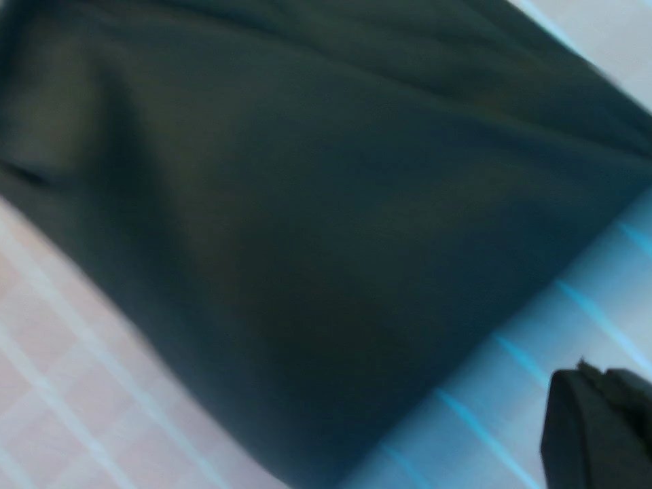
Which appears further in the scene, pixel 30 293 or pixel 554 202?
pixel 30 293

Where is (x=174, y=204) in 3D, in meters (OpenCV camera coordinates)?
(-0.082, -0.022, 0.342)

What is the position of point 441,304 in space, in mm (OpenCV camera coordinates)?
(59, 31, 311)

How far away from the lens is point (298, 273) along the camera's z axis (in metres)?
0.327

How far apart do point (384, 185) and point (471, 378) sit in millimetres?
109

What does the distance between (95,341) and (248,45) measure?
0.601ft

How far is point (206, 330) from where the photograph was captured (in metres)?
0.337

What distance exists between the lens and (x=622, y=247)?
0.295 m

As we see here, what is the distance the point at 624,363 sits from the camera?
0.295m

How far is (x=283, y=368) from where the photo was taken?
0.326m

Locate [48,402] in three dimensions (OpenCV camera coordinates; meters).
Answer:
(-0.155, 0.089, 0.356)

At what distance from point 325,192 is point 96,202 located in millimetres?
129

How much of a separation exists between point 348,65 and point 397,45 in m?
0.027

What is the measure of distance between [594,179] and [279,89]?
0.167 metres

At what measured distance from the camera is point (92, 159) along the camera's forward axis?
0.353 meters

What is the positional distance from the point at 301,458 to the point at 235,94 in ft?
0.644

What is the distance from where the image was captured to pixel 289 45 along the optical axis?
33.0cm

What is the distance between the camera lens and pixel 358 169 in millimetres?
321

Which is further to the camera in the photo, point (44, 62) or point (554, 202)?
point (44, 62)

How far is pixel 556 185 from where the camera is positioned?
299 millimetres
